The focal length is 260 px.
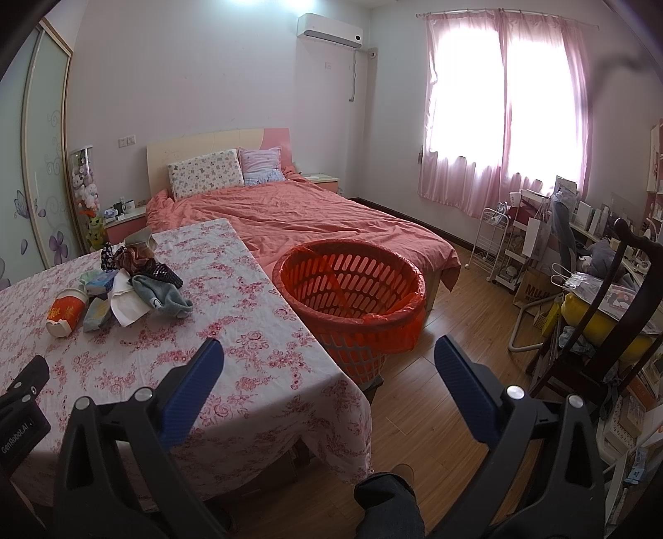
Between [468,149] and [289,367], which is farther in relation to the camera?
[468,149]

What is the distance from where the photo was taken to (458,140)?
206.4 centimetres

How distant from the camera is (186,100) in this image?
171.1cm

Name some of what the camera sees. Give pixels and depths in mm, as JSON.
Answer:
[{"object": "orange slatted basket", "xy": [352, 290], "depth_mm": 622}]

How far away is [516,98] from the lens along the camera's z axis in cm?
139.1

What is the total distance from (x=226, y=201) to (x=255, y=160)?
2.309 ft

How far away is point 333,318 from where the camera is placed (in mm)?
353

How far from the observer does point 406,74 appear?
7.370ft

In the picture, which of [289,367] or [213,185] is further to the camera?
[213,185]

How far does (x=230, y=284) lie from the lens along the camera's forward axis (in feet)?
1.300

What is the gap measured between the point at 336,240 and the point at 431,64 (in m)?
2.734

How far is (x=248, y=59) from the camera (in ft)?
6.008

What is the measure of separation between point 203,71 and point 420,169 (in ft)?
8.343

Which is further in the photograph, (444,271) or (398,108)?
(398,108)

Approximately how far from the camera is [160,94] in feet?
4.999

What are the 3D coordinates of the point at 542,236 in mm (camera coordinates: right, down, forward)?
(1516, -241, 1333)

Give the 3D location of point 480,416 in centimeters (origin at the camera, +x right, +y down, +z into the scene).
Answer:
(5.3, 5.1, 6.7)

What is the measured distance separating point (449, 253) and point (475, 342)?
1.807 feet
